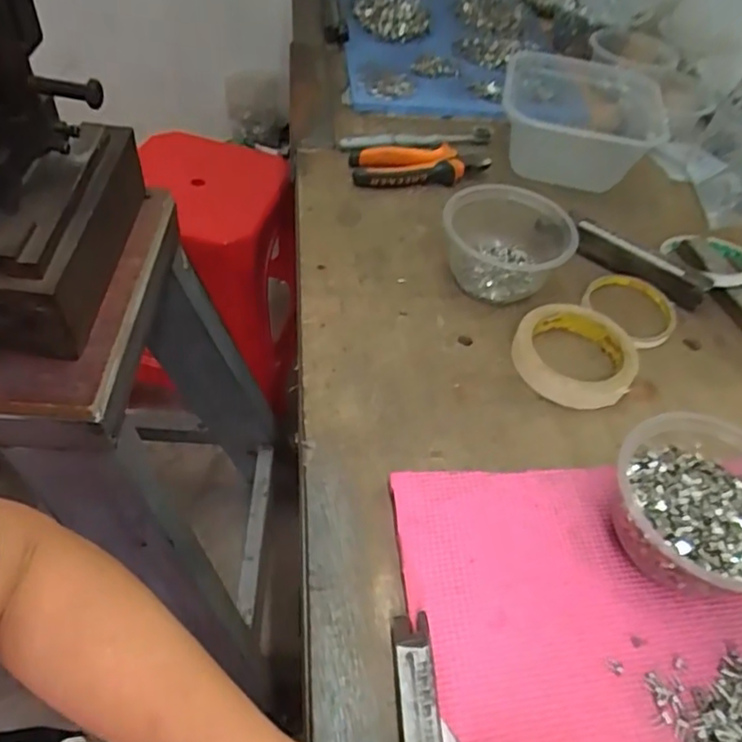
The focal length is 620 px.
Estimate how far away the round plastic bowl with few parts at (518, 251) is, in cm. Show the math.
Edge pixels: (446, 243), (578, 243)
Physical size across the view ~ 12.1 cm
Apparent size = 578 - 446 = 132 px
Distance from the camera = focal length * physical size / apparent size = 620 * 12.1 / 132 = 56.8 cm
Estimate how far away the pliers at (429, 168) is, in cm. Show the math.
Edge pixels: (350, 167), (491, 162)
Physical size across the view ~ 15.4 cm
Apparent size = sqrt((491 - 350)**2 + (167 - 162)**2) = 141 px
Distance from the camera = focal length * physical size / apparent size = 620 * 15.4 / 141 = 67.7 cm
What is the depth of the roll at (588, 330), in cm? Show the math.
Edge pixels: (511, 355), (638, 355)
Physical size across the view ~ 10.5 cm
Apparent size = 638 - 511 = 127 px
Distance from the camera = focal length * physical size / apparent size = 620 * 10.5 / 127 = 51.3 cm
